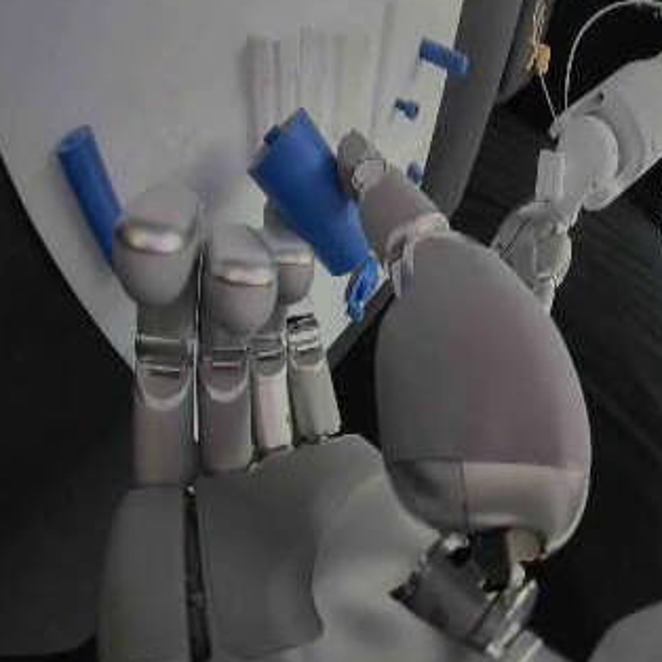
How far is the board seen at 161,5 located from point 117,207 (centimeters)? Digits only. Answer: 6.4
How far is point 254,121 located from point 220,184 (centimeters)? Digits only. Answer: 3.2
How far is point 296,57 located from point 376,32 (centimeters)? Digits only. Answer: 7.3
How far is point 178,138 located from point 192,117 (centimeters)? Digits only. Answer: 1.0
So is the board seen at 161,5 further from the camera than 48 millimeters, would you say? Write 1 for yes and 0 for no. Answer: 1
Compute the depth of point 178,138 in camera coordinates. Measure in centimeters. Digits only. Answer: 10.2
